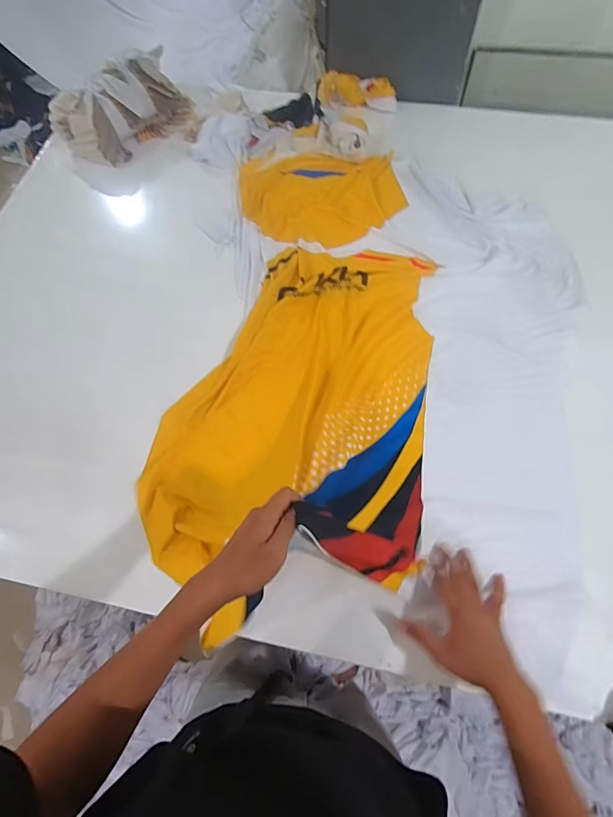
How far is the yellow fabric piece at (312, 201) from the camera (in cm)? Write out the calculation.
Edges: (239, 202), (407, 202)
Actual span ≈ 36.7 cm
Span in the image = 407 - 239 = 168 px
Focal length ≈ 410 px
Depth = focal length × actual span / span in the image = 410 × 36.7 / 168 = 89.6 cm
